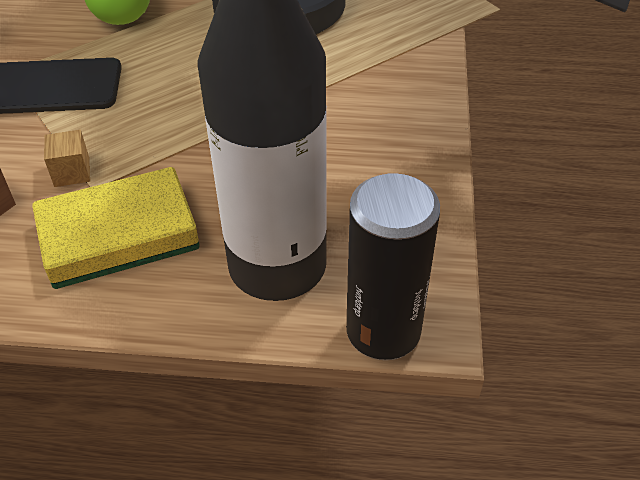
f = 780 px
How far off is the spot at (211,228) from whoever took this picture? Answer in a sentence.
It's 62cm away.

How far off is the spot at (289,121) from whoever took this picture? Answer in a sentence.
It's 45cm away.

How far off is the block located at (66,158) from whoever took this picture? Answer in a sentence.
It's 63cm away.

How far off is the spot at (251,34) from whoever took this picture? Answer in a sentence.
It's 42cm away.

How far off is the can located at (389,263) from whoever took this picture? Answer in a sentence.
It's 46cm away.

How far off is the sponge located at (114,227) from whoever took this picture? Answer in a sentence.
It's 59cm away.

Which of the spot at (168,223) and the spot at (597,203) is the camera farther from? Answer in a sentence.
The spot at (597,203) sits farther back.

Please tell me whether the spot at (22,77) or the spot at (493,159) is farther from the camera. Answer in a sentence.
The spot at (493,159) sits farther back.

